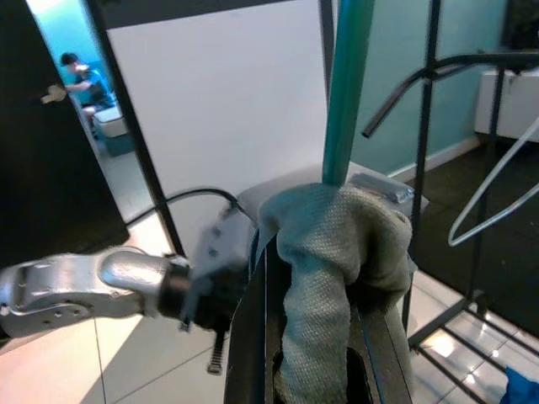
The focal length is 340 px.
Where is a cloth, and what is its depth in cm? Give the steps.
Position in the image: (339, 239)
Opposite edges: (329, 186), (346, 385)
Span in pixels = √((346 - 329)² + (385 - 186)²) = 200 px
Physical span ≈ 3.8 cm
Depth = focal length · physical span / span in pixels = 340 · 3.8 / 200 = 6.5 cm
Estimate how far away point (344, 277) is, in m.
0.062
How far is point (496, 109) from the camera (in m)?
0.749
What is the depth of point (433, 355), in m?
0.927
